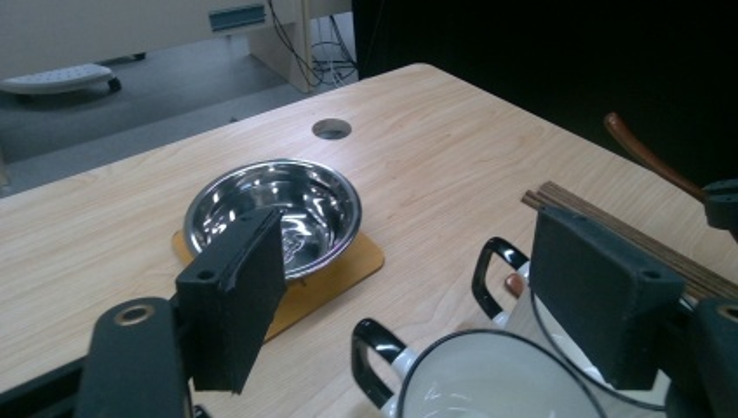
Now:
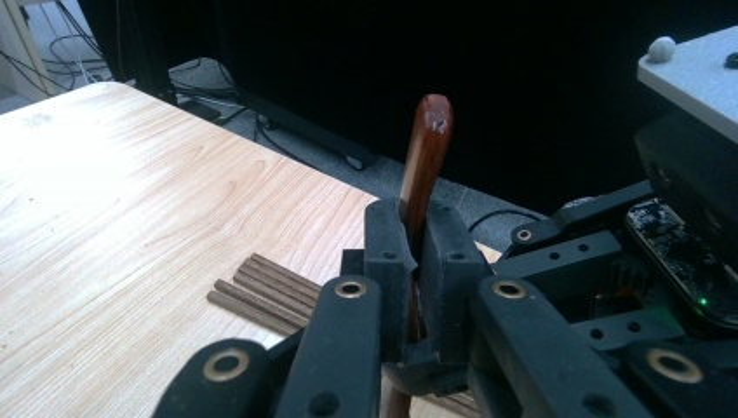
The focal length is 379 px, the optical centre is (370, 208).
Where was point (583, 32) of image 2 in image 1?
out of view
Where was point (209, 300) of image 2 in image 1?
[522, 201]
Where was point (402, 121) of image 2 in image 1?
hidden
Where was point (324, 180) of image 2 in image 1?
[592, 147]
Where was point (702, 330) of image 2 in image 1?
out of view
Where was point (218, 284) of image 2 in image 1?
[528, 193]
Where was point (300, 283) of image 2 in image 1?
[586, 204]
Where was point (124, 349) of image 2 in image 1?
[475, 213]
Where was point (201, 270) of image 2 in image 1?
[512, 184]
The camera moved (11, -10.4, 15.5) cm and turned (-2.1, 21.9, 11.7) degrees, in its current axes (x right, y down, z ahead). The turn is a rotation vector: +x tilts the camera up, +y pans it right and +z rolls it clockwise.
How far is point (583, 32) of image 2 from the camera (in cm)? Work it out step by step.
In image 1: out of view, so can't triangulate
Depth ≈ 84.1 cm
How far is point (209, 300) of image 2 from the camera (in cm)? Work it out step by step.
In image 1: (522, 201)
Lens distortion: small
With the camera's turn undone = (522, 201) rotated by (2.1, -21.9, -11.7) degrees = (365, 174)
Shift in x = 365 - 209 = 156 px
Pixels from centre = 365 - 370 = -5 px
Depth = (focal length * move right - pixels from centre * move ahead) / shift = (379 * 11 - (-5) * 15.5) / 156 = (4169 - (-77.5)) / 156 = 4246.5 / 156 = 27.2 cm
